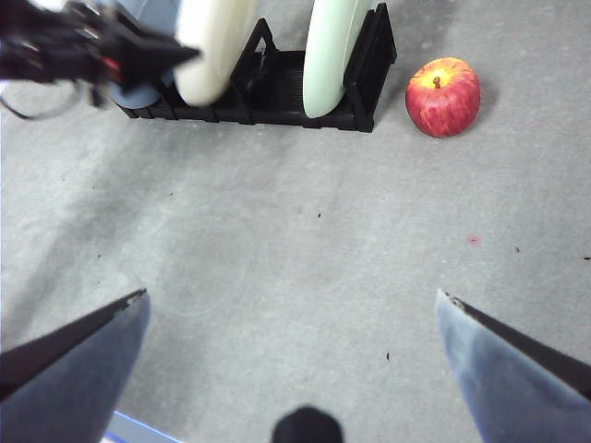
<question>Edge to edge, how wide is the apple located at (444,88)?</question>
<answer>About 6.9 cm.</answer>
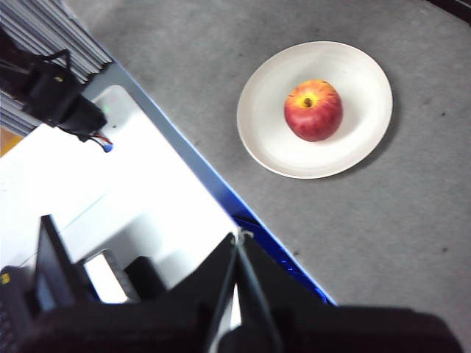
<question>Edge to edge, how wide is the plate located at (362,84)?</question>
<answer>About 20.1 cm.</answer>
